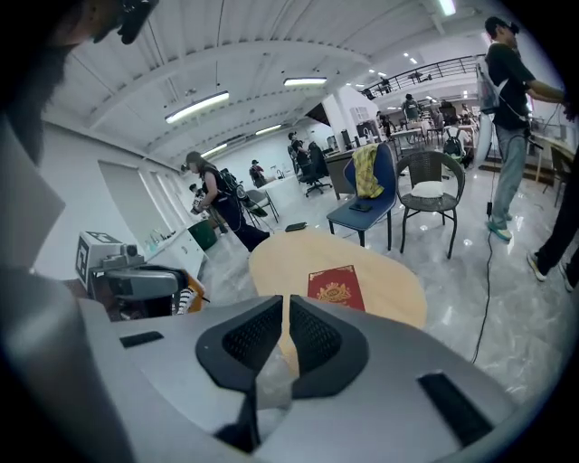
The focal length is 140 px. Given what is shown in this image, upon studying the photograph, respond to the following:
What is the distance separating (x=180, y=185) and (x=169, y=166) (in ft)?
2.42

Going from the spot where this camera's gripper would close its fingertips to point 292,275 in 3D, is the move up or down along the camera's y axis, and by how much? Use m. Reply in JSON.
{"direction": "down", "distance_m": 0.155}

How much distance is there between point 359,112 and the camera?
3051mm

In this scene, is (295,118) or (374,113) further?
(295,118)

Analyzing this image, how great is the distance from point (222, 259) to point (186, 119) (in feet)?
10.34

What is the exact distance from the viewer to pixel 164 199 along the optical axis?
2.72 m

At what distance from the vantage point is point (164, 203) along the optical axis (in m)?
2.65

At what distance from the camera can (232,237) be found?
9.272 feet

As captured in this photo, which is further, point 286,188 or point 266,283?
point 286,188

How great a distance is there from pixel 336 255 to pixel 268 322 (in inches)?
22.27

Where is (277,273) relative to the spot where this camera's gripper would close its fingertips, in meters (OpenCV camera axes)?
(-0.052, 0.164, 0.553)

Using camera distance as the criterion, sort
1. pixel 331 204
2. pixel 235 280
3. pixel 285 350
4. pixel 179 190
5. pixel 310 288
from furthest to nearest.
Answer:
pixel 179 190, pixel 331 204, pixel 235 280, pixel 310 288, pixel 285 350

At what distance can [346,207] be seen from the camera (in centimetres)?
100.3

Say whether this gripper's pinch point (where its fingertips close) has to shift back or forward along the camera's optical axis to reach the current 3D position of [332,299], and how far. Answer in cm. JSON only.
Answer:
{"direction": "forward", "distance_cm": 27.1}

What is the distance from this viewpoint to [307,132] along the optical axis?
4.29 m

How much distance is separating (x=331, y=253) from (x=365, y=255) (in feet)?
0.50

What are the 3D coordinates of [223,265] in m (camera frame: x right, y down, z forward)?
(-0.989, 0.540, 1.927)

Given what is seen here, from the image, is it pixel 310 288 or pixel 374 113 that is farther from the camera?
pixel 374 113

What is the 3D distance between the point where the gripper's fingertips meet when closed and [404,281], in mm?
469

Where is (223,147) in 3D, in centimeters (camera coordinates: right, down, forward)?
(-227.8, -286.9, 409.9)

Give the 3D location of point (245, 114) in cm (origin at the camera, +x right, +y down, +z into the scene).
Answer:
(-123.7, -328.8, 311.1)

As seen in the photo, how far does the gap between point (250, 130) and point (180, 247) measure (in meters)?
4.46

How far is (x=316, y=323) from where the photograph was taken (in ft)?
0.24

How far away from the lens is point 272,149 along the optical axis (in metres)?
4.24

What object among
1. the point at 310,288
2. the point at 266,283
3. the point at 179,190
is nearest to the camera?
the point at 310,288

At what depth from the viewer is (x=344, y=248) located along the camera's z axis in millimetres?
612

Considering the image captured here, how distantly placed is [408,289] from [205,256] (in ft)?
9.35
